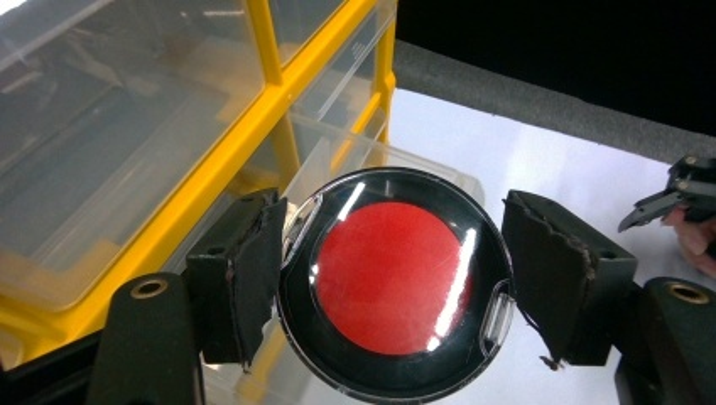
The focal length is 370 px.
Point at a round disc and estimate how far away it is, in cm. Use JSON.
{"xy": [394, 287], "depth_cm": 8.0}
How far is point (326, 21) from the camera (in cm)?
18.8
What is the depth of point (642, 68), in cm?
107.9
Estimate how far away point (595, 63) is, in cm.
113.6
